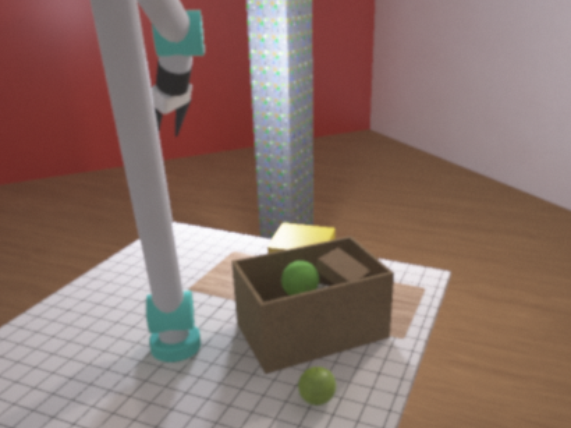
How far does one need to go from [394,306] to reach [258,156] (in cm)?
136.8

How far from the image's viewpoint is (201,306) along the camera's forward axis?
1.35 metres

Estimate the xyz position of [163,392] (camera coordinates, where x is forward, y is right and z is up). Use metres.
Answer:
(1.069, -0.242, -0.354)

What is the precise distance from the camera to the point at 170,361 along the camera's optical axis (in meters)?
1.15

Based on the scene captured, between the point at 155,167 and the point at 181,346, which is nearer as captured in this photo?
the point at 155,167

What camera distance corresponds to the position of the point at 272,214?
262.1cm

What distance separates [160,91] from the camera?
3.882 feet

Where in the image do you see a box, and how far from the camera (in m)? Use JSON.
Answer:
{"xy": [340, 268], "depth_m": 1.169}

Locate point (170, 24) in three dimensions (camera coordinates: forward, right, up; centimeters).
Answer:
(102.2, -20.6, 34.1)

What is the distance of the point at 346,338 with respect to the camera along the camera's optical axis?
3.777 ft

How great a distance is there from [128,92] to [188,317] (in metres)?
0.48

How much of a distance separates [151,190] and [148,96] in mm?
163

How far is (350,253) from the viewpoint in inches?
51.55

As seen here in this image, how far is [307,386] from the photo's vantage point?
0.99 metres

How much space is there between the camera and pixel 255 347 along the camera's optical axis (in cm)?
114.2

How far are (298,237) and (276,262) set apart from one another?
0.894 ft
